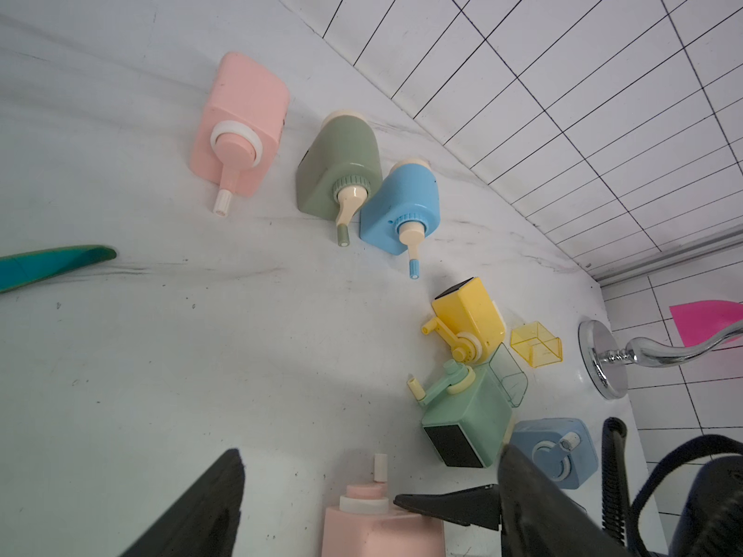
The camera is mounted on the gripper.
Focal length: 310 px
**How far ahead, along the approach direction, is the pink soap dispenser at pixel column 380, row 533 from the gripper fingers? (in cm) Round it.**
5 centimeters.

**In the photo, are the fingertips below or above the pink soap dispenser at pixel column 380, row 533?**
Above.

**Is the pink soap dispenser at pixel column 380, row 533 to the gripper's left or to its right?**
Right.

